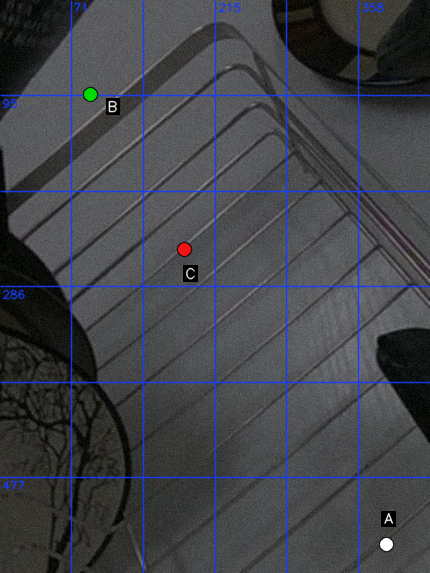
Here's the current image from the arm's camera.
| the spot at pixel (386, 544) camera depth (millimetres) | 367 |
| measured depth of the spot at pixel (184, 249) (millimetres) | 503 |
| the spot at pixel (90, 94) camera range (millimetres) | 619 |
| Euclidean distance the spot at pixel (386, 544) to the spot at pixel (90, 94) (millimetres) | 414 |
